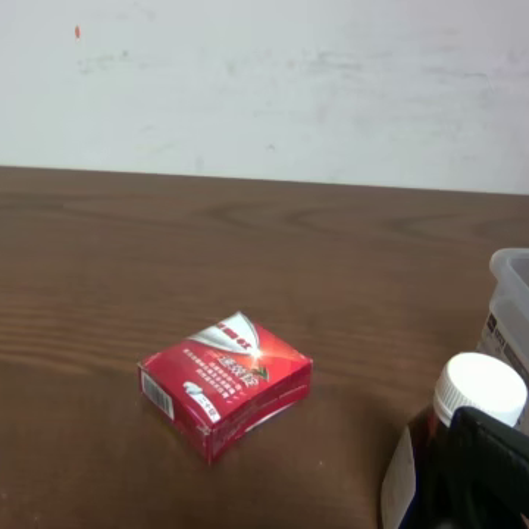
Carrying the bottle to the small red box at <225, 379> means a horizontal move to the left in the frame.
the depth move for the bottle to reach the small red box at <225, 379>, relative to the camera, is farther
